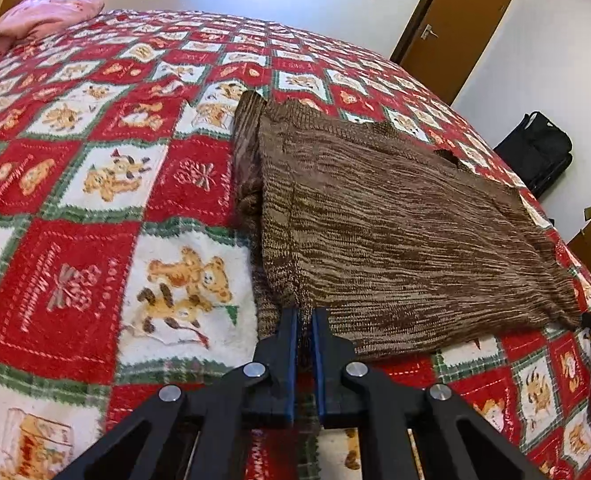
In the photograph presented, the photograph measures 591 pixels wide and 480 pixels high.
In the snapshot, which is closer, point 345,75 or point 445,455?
point 445,455

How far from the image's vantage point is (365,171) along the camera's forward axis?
0.754 feet

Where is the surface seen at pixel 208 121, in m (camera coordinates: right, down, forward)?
(-0.081, -0.110, 0.229)

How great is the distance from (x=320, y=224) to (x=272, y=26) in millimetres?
1084

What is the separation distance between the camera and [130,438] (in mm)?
44

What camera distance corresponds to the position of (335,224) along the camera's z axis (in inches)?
6.45

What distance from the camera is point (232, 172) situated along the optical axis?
0.19 metres

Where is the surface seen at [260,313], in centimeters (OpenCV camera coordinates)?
(-1.7, 3.5, 12.6)

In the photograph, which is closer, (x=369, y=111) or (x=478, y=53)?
(x=369, y=111)

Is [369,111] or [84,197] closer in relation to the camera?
[84,197]

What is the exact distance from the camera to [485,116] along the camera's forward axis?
189.9 centimetres

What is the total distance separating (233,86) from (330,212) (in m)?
0.24

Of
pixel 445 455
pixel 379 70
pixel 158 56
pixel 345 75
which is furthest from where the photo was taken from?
pixel 379 70

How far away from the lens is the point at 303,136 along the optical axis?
22.3 cm

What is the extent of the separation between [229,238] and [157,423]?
111mm

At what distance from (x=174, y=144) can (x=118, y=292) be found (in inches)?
5.29

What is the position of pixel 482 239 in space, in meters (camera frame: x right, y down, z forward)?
(0.184, -0.001, 0.224)

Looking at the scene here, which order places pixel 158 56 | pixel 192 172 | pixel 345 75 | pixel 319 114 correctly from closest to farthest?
1. pixel 192 172
2. pixel 319 114
3. pixel 158 56
4. pixel 345 75

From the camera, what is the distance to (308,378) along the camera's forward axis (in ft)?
0.36

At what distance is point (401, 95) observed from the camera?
554 millimetres

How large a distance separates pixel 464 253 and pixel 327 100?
10.94 inches

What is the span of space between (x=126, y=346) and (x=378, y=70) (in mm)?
893

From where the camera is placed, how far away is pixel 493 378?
0.466ft
